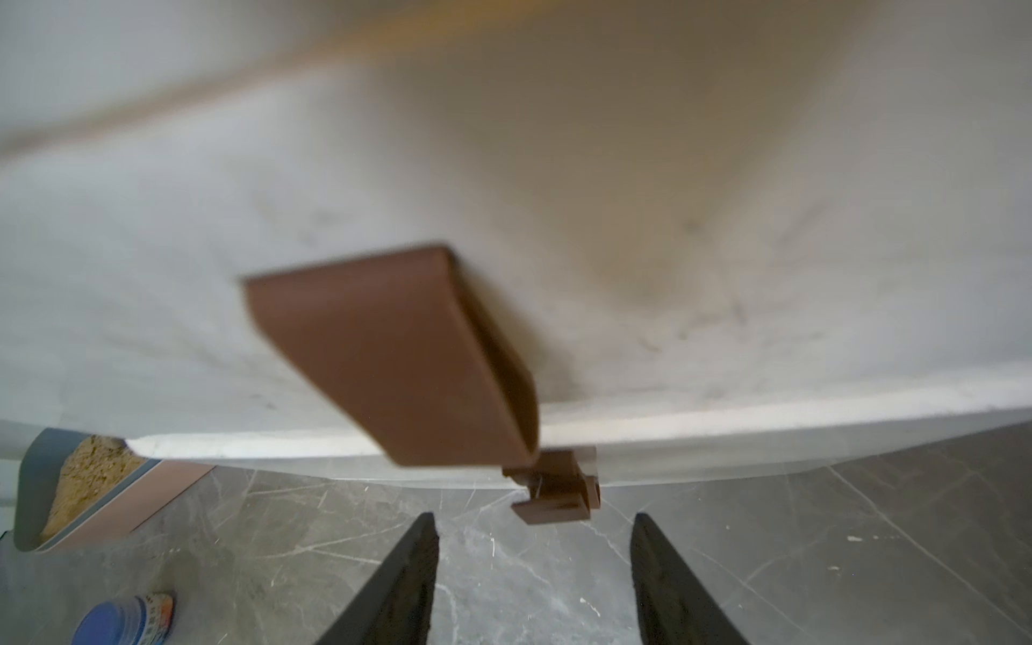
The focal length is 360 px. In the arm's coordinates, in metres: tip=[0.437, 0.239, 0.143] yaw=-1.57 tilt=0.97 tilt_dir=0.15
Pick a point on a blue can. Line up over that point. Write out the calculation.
Blue can: at (127, 621)
Going straight down, the gripper lands at: (573, 531)
Gap right in the picture ≈ -0.270 m
Gap up in the picture ≈ -0.048 m
Picture right, in the arm's axes = (cos(yaw), sin(yaw)) = (cos(-1.57), sin(-1.57)) = (0.001, -1.000)
Picture up, in the arm's axes = (-sin(yaw), cos(yaw)) = (1.000, 0.001)
Move = gap right × picture right + gap up × picture up = -0.270 × (0.001, -1.000) + (-0.048) × (1.000, 0.001) = (-0.048, 0.270) m
Goal = tip + move = (0.437, 0.239) + (-0.048, 0.270) = (0.389, 0.509) m
Length of the move = √((-0.048)² + 0.270²) = 0.274 m
Lined up already (within 0.02 m)? 0.274 ≥ 0.02, so no
